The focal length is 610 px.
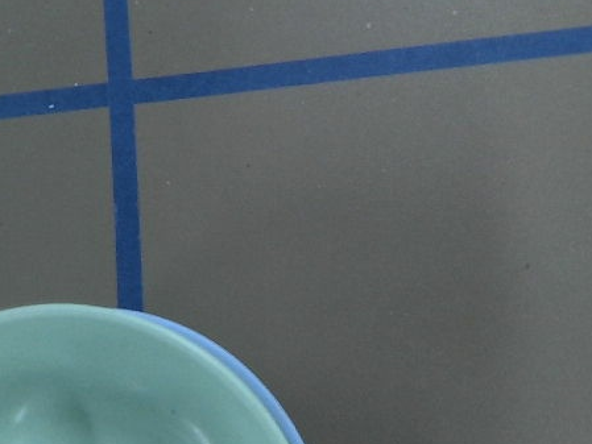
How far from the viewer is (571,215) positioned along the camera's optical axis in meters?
0.222

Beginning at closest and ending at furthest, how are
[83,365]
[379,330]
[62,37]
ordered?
1. [83,365]
2. [379,330]
3. [62,37]

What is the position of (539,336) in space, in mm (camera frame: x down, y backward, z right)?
(41, -218, 86)

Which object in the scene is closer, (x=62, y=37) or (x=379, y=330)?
(x=379, y=330)

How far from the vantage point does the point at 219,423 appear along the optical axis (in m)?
0.196

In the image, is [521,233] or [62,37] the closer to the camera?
[521,233]

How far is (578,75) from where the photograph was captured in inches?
9.00

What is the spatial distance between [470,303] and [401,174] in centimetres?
5.3

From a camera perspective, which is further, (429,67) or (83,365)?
(429,67)

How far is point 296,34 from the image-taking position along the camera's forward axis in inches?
9.33

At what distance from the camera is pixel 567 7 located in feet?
0.761

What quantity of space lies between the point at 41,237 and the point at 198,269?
64mm

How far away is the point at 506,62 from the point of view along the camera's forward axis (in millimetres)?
231

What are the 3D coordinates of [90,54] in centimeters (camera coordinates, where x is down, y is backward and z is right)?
(-6.7, -24.1, -8.2)

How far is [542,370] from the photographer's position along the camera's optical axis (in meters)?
0.216

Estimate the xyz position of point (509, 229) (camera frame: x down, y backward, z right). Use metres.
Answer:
(0.003, -0.223, 0.077)

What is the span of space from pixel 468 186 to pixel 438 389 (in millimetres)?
74

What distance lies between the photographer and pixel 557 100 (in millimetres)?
228

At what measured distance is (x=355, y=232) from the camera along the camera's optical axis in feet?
0.742

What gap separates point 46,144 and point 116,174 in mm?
32

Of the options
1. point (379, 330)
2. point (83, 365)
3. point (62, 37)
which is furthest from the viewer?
point (62, 37)

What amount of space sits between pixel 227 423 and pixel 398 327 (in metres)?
0.070

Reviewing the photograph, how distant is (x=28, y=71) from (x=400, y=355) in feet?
0.600
